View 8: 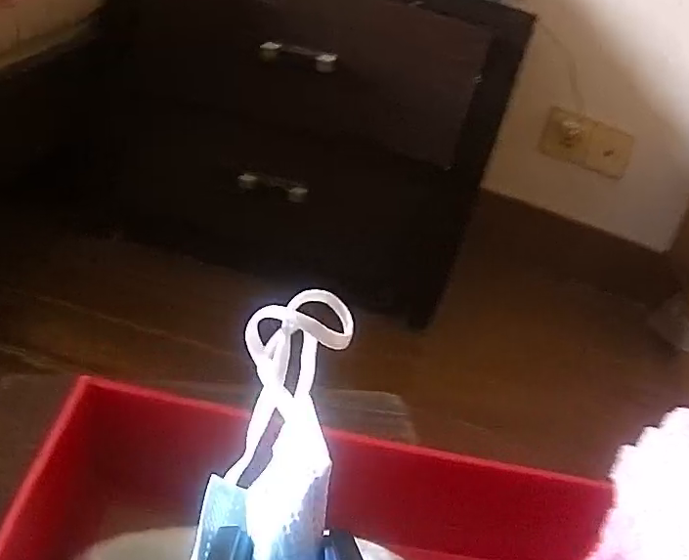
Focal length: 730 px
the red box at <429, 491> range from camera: 34.0 cm
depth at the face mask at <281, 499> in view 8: 12.5 cm
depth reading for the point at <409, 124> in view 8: 93.0 cm
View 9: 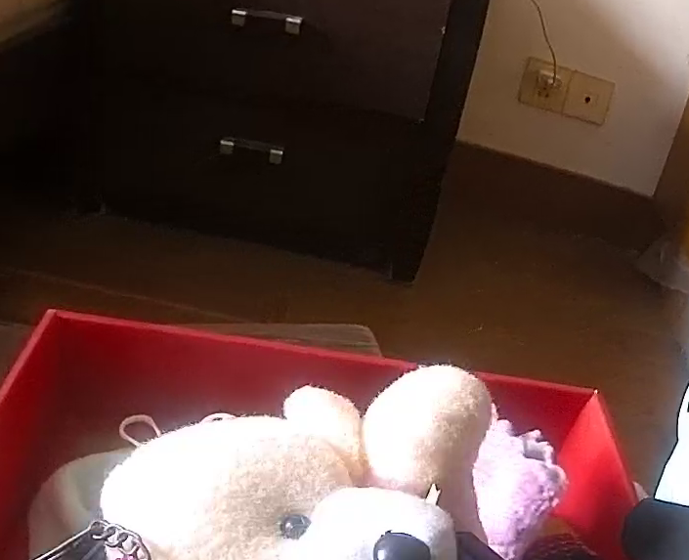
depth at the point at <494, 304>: 109.5 cm
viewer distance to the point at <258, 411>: 35.7 cm
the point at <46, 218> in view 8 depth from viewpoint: 107.4 cm
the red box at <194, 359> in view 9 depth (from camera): 34.8 cm
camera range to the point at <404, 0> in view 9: 88.2 cm
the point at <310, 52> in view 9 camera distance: 93.3 cm
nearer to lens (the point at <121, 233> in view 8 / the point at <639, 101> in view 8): The point at <121, 233> in view 8
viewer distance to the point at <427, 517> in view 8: 34.7 cm
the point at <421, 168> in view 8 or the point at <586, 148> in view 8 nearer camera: The point at <421, 168> in view 8
